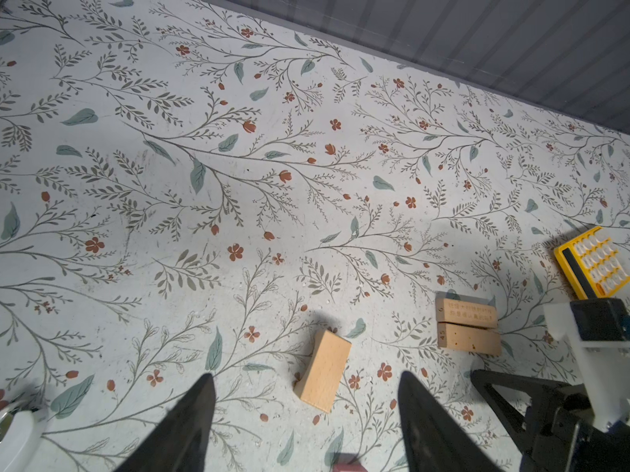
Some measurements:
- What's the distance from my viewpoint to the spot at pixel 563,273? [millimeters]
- around 402 millimeters
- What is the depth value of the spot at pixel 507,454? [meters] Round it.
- around 0.30 meters
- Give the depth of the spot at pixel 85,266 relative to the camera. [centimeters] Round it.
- around 24 centimeters
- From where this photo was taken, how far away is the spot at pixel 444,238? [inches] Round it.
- around 14 inches
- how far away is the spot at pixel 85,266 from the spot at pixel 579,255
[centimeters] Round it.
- around 61 centimeters
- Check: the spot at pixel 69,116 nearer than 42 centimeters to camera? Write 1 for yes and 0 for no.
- 1
